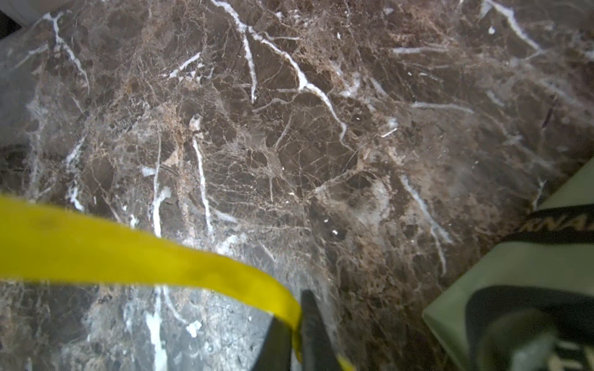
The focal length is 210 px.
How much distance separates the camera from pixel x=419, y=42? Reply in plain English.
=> It's roughly 17.5 cm from the lens.
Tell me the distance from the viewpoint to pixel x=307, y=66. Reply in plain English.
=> It's about 18.7 cm away.
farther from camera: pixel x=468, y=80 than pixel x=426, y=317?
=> yes
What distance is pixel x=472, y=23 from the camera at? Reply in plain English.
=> Depth: 17.2 cm.
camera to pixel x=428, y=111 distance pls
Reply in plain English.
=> 15.5 cm.
